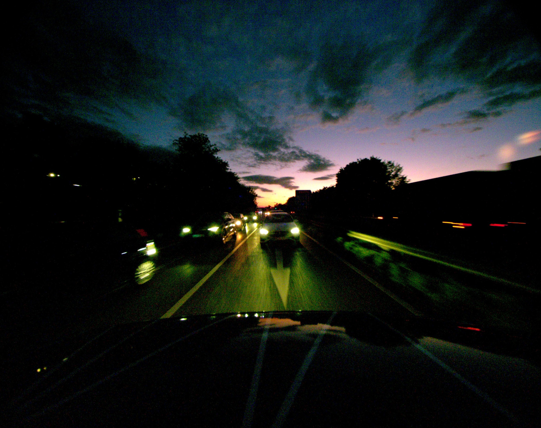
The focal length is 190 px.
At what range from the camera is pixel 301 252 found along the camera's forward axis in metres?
7.44

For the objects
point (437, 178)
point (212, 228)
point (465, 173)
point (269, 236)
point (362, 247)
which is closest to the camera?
point (362, 247)

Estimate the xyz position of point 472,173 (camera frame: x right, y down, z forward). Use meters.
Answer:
(11.76, -2.47, 11.10)

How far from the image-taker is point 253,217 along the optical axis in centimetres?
2917

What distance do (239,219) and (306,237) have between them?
806 centimetres

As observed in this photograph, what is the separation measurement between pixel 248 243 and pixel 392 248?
21.9 ft

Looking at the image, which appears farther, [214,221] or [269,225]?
[214,221]

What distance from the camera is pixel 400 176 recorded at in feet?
115

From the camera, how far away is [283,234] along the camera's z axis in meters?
8.19

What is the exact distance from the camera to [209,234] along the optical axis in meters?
8.34

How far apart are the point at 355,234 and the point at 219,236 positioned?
5698 mm

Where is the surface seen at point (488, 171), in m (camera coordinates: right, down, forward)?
(11.87, -2.41, 10.38)

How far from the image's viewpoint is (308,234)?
12813mm

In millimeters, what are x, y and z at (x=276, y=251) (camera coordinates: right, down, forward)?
(217, 1434, 7745)

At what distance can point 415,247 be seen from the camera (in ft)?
13.9

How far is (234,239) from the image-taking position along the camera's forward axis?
11.7 meters

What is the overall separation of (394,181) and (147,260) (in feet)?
122

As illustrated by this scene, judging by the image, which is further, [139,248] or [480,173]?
[480,173]

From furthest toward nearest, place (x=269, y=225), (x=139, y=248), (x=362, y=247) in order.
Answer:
(x=269, y=225) > (x=362, y=247) > (x=139, y=248)

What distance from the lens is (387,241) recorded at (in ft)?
16.8

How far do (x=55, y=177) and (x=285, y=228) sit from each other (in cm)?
3427

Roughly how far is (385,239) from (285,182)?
84.8 feet

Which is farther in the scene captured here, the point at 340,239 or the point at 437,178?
the point at 437,178
